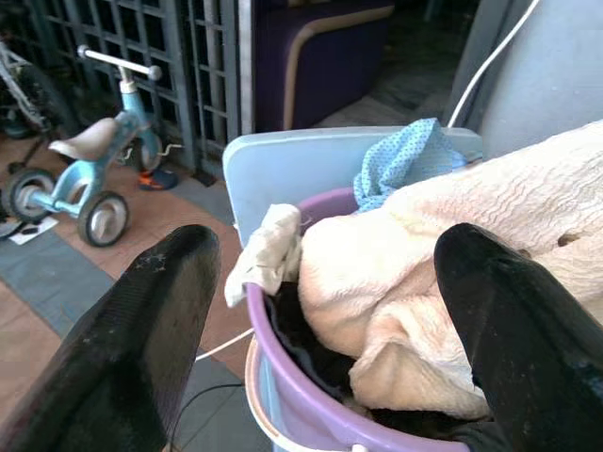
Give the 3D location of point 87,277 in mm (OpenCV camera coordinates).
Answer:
(-606, 144, 1052)

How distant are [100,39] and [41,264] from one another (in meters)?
0.81

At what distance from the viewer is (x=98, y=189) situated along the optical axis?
3.728 ft

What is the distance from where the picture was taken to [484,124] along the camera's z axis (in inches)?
33.98

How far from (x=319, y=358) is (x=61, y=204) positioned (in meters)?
1.08

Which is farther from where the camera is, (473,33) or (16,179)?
(16,179)

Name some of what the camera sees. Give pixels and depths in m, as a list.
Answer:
- basket (274, 368): 0.298 m

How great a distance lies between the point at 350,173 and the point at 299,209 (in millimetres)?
99

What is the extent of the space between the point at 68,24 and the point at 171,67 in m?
0.54

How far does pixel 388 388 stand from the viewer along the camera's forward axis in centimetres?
32.6

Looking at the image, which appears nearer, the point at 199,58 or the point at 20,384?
the point at 20,384

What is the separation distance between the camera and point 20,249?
3.603ft

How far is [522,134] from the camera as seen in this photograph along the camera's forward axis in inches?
32.86

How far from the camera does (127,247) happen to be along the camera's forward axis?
3.715 feet

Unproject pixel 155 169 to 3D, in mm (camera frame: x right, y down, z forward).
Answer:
(-547, -206, 1391)

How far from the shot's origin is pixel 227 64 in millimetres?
1123

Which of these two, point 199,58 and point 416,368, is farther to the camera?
point 199,58

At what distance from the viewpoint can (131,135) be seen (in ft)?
4.07
